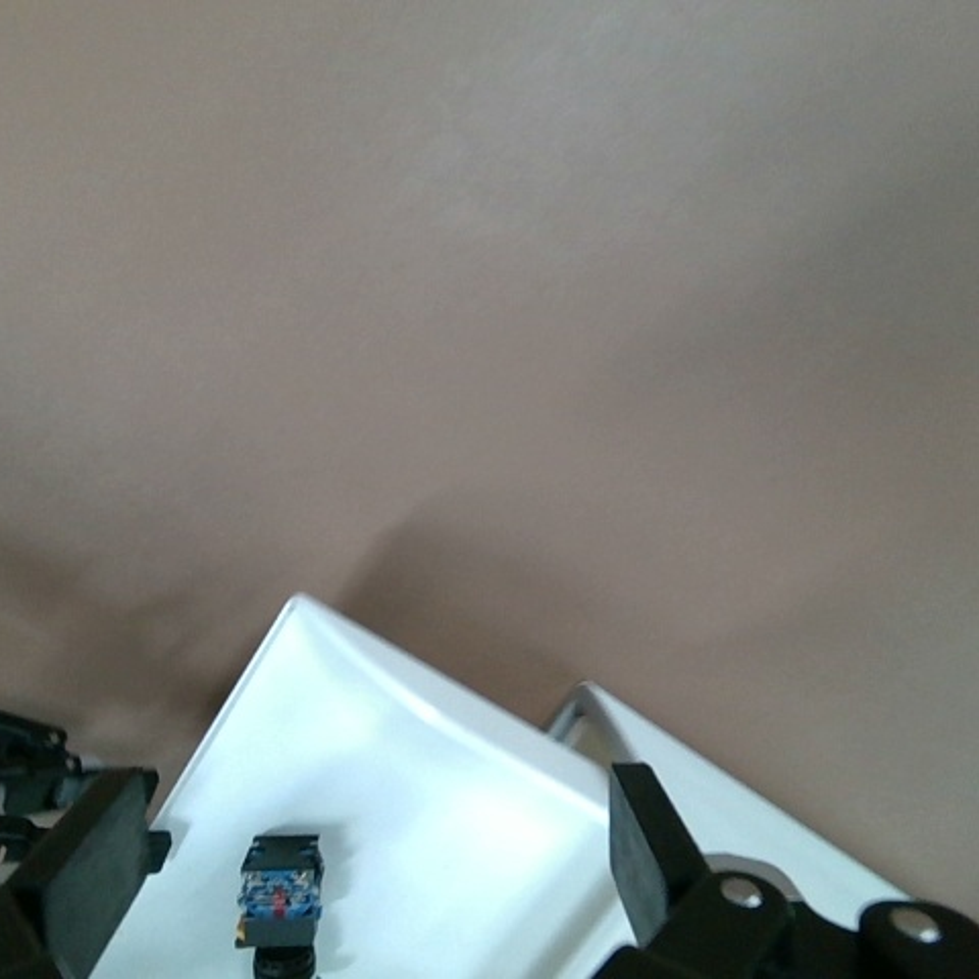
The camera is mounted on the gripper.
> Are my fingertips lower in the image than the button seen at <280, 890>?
no
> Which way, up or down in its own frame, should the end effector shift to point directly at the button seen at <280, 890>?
down
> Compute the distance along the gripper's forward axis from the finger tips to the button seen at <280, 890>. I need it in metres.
around 0.172 metres
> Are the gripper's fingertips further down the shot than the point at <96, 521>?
yes
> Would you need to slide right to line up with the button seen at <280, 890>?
no
